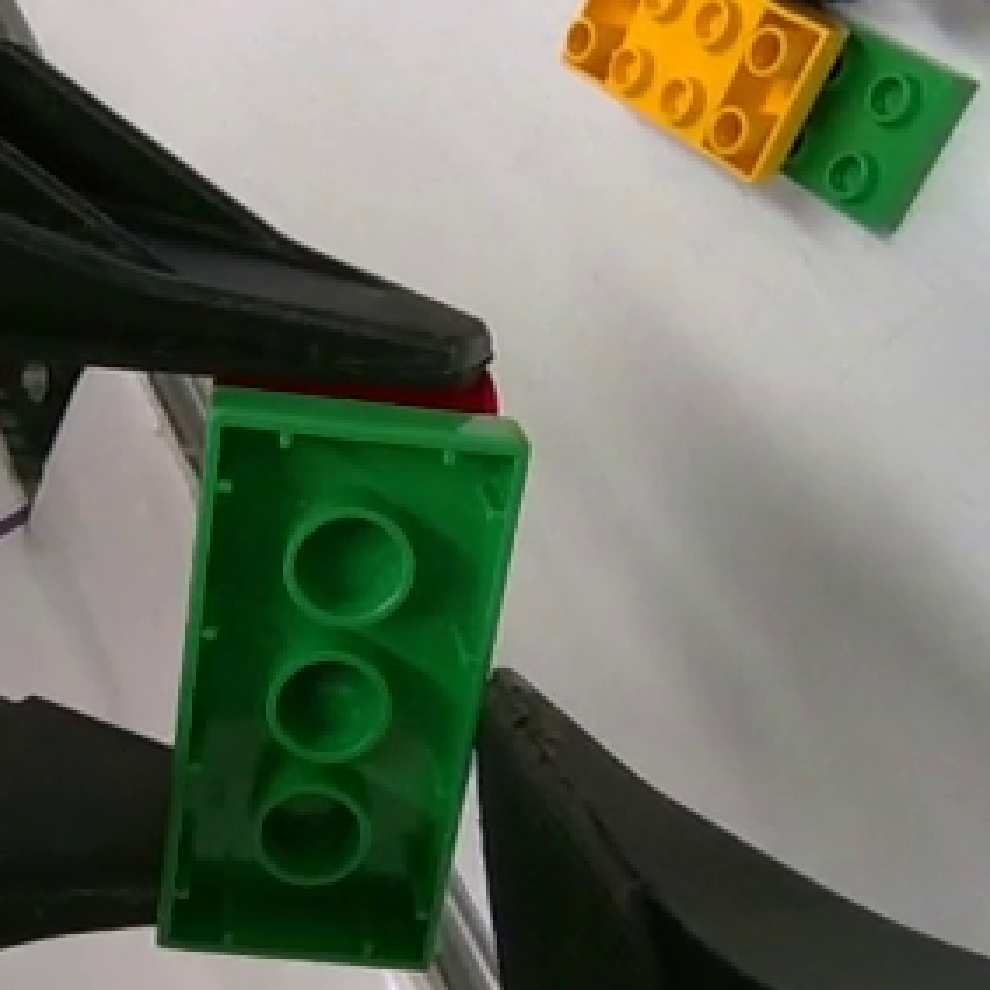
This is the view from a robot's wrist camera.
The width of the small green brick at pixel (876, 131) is 2.6 centimeters.
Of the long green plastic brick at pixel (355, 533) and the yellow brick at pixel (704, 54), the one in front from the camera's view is the long green plastic brick.
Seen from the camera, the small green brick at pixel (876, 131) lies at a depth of 26.7 centimeters.
